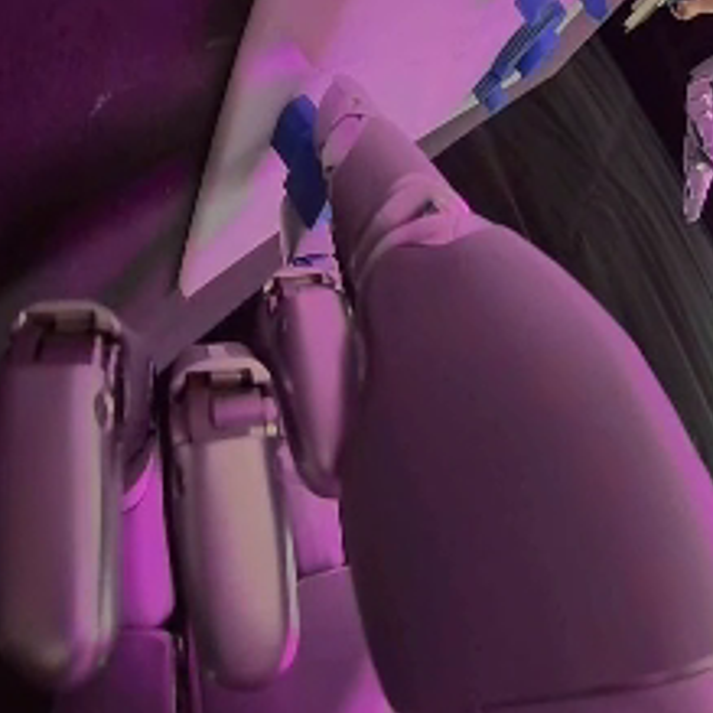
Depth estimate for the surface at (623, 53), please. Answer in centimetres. 195.4
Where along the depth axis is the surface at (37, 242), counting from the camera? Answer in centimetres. 9.1
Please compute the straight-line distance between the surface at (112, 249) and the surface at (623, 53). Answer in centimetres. 277.5
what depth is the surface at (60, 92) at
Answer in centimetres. 6.5
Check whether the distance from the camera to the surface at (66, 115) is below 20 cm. yep
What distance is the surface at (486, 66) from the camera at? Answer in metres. 0.235
